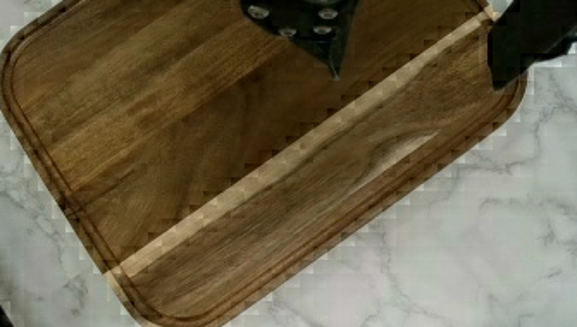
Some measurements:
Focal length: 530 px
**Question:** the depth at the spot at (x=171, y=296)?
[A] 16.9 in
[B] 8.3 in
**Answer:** A

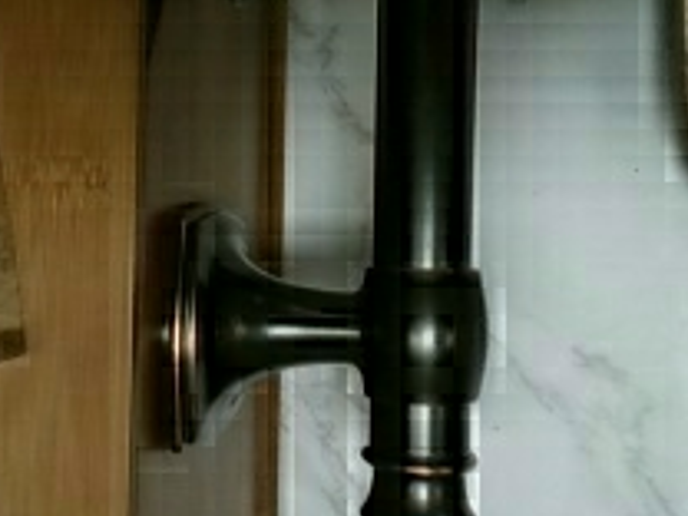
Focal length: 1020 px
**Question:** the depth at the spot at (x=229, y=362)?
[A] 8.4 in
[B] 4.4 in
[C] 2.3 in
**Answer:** A

